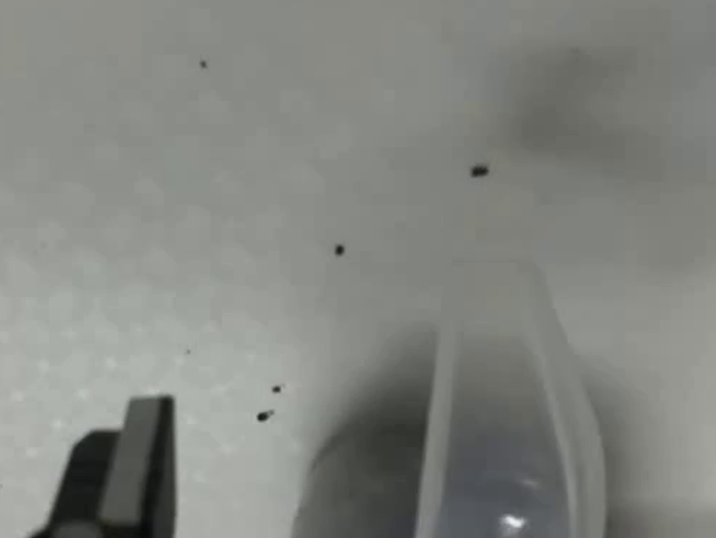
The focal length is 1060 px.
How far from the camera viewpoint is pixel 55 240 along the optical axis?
9.25 inches

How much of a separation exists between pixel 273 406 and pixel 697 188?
0.10 metres

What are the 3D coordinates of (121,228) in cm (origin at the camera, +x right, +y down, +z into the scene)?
(-5.3, -0.9, 23.3)

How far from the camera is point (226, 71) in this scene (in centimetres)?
21.8

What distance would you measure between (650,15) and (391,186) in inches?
2.35

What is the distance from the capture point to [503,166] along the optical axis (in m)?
0.22

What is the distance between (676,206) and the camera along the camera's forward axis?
8.92 inches

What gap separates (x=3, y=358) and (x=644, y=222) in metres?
0.15

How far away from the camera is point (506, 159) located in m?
0.22

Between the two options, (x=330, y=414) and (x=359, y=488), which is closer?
(x=359, y=488)

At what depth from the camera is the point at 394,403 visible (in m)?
0.25

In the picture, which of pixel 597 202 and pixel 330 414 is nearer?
pixel 597 202

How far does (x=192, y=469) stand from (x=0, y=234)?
7.4 centimetres

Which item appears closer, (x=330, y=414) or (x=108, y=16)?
(x=108, y=16)

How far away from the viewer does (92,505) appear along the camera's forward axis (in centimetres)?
12.5

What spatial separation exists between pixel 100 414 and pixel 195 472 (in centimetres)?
2.8

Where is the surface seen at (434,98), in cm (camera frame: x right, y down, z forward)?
(1.5, -3.4, 21.9)

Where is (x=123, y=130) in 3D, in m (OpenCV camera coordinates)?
(-0.050, -0.030, 0.224)

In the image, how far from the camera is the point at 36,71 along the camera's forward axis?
219 mm

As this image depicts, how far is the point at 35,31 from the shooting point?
21.6cm
